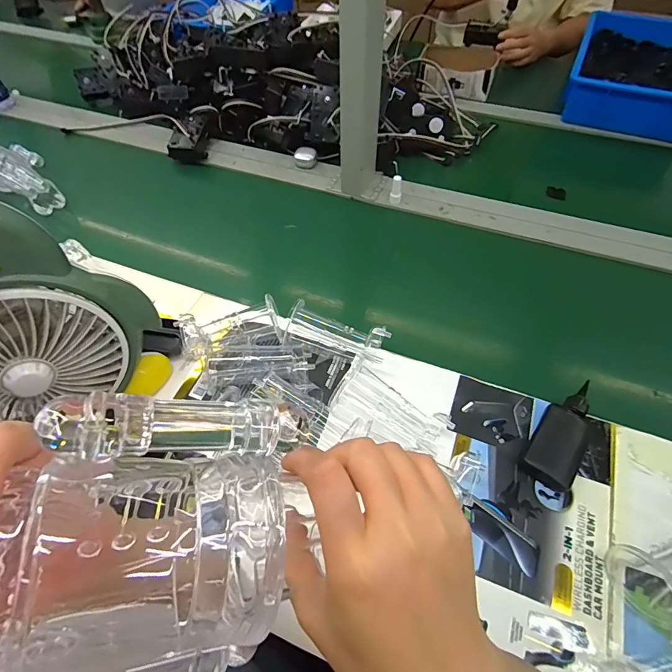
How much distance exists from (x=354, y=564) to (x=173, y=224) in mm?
854

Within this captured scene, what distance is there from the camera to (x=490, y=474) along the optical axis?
460 mm

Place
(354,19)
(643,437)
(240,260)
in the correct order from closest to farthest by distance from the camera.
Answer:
(643,437)
(354,19)
(240,260)

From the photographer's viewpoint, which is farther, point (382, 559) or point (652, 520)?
point (652, 520)

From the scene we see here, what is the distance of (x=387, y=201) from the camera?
0.745 metres

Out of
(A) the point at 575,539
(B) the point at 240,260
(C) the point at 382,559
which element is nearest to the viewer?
(C) the point at 382,559

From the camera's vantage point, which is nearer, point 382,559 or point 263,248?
point 382,559

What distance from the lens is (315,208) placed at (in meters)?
0.941

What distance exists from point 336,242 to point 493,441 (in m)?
0.628

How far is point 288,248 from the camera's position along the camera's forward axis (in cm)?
96.8

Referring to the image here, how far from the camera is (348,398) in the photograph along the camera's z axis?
0.507 meters

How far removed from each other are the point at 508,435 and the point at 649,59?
3.719 feet

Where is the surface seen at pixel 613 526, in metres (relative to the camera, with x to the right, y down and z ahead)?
(0.293, 0.201, 0.427)

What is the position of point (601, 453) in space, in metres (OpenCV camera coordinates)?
(0.310, 0.137, 0.472)

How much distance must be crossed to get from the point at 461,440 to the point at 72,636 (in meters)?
0.414

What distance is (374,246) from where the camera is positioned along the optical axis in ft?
3.155

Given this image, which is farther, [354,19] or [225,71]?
[225,71]

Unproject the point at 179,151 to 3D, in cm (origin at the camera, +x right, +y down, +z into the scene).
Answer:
(-31.3, -37.0, 81.0)

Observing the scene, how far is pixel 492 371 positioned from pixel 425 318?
0.191m

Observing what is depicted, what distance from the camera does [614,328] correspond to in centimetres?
75.0

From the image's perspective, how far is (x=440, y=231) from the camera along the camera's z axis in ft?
2.971

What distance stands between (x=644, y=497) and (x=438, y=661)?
0.401m

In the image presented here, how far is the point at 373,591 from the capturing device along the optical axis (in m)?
0.164
